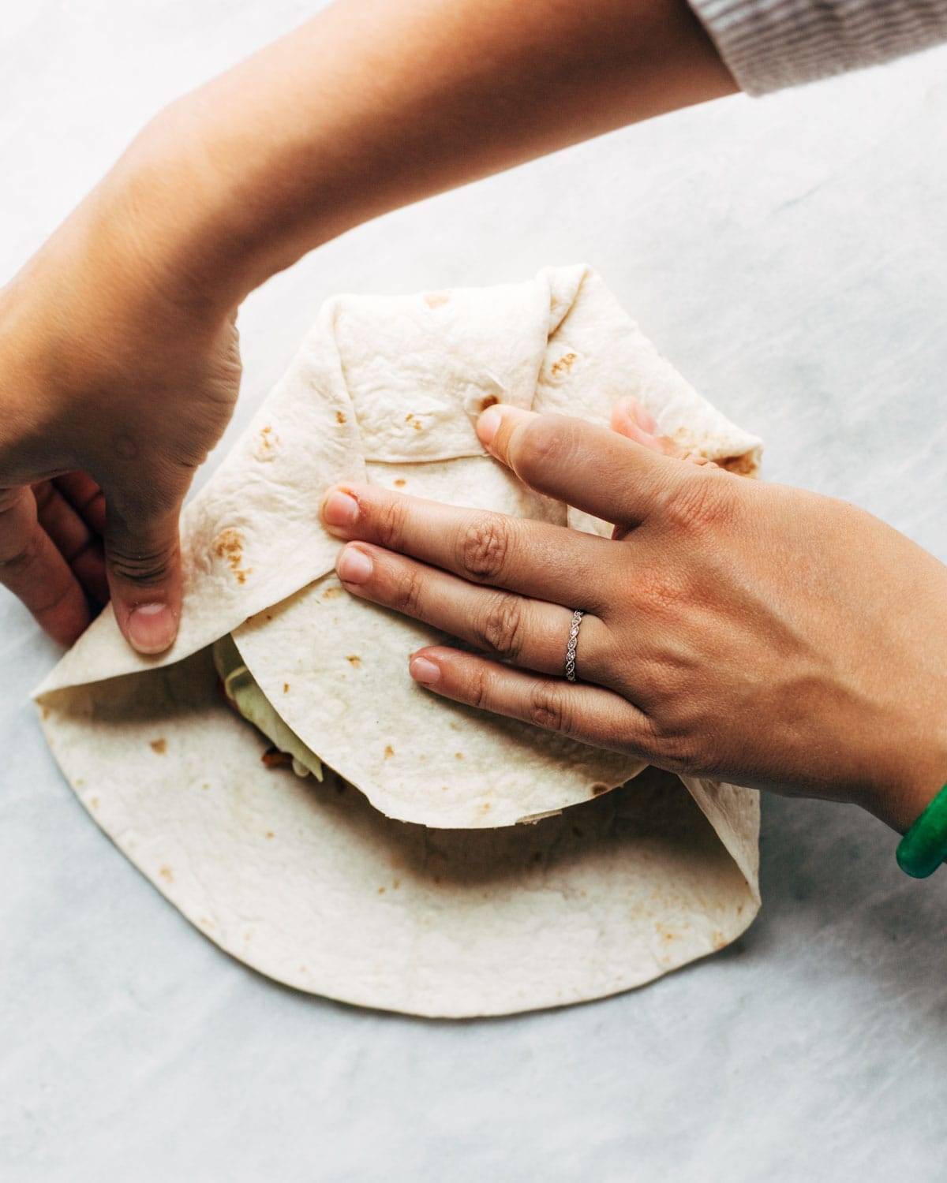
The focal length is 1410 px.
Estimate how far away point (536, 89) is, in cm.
27.5
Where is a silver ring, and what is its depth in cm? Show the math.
Location: (572, 645)
Opposite edges: (568, 681), (577, 608)
Span in pixels = sqrt((577 - 568)^2 + (681 - 608)^2) = 74 px
Actual span: about 1.9 cm
Depth = focal length * actual span / span in pixels = 1410 * 1.9 / 74 = 36.2 cm
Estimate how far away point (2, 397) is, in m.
0.324
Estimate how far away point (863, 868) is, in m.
0.437
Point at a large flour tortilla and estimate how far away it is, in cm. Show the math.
Location: (380, 723)
Opposite edges: (380, 303), (421, 1013)
Span in pixels = sqrt((421 - 380)^2 + (1013 - 303)^2) = 711 px
Actual span: about 20.7 cm
Depth = focal length * actual span / span in pixels = 1410 * 20.7 / 711 = 41.1 cm
